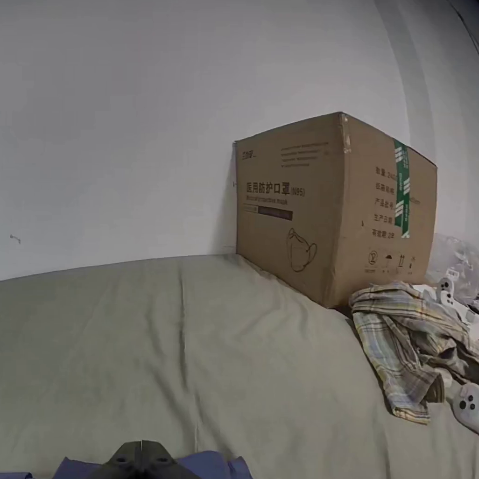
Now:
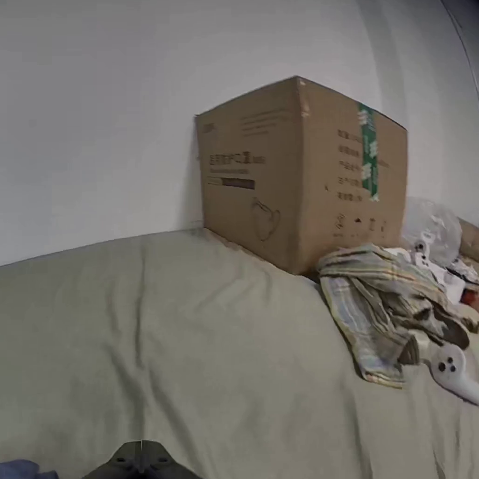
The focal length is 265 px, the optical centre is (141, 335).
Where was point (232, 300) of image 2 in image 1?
[270, 331]
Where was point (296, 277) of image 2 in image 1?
[329, 310]
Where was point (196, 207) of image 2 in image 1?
[230, 233]
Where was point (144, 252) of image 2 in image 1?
[180, 275]
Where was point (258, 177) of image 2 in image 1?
[296, 208]
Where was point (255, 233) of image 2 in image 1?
[289, 264]
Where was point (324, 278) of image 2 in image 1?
[356, 313]
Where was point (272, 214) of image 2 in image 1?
[309, 247]
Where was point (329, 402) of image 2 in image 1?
[363, 435]
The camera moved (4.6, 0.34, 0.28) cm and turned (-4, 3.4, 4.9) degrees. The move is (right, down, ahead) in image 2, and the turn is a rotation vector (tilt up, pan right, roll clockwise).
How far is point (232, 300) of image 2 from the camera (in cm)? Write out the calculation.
Same point in image 1: (270, 331)
Lens distortion: too large to triangulate
Depth by eye ≈ 48.8 cm
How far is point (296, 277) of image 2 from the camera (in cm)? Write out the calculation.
Same point in image 1: (329, 310)
Lens distortion: too large to triangulate
Depth by eye ≈ 56.0 cm
